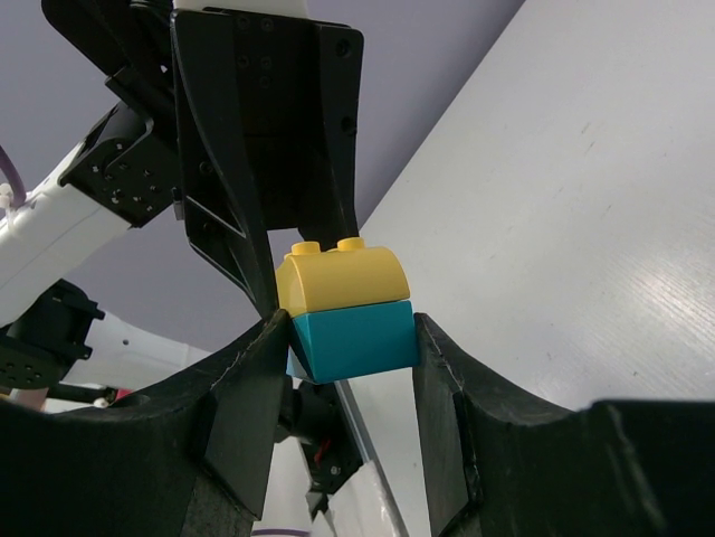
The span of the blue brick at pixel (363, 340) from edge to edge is 1.9 centimetres.
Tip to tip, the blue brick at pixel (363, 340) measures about 3.6 centimetres.
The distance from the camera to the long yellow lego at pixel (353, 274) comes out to 12.7 centimetres.
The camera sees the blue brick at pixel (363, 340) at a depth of 12.3 centimetres.
